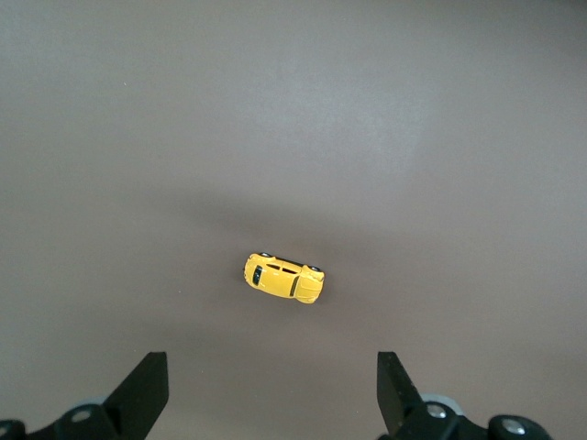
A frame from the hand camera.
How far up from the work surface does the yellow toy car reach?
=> 0.035 meters.
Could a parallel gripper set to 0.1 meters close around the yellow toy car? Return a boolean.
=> True
